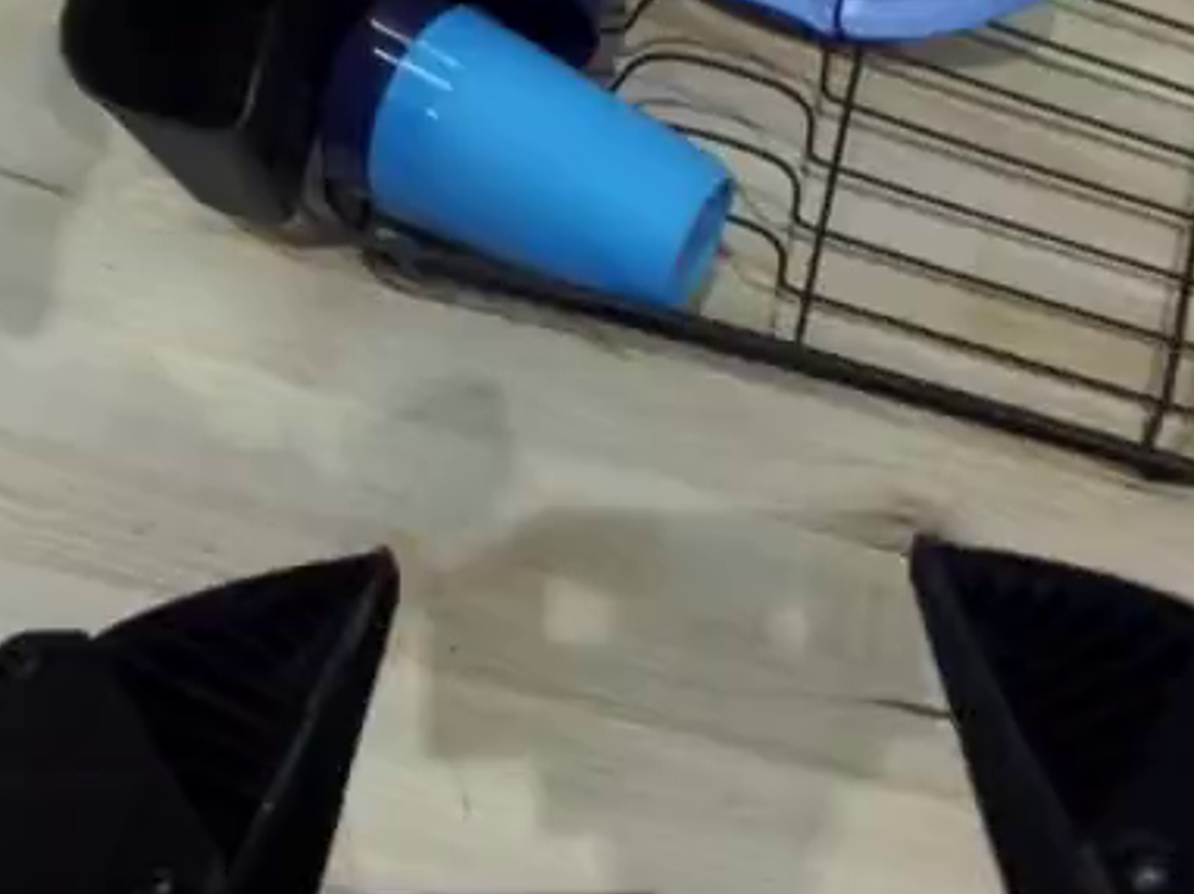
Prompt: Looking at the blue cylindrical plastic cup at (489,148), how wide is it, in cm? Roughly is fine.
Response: 6 centimeters.

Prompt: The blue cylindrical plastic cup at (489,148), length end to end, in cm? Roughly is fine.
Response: 13 centimeters.

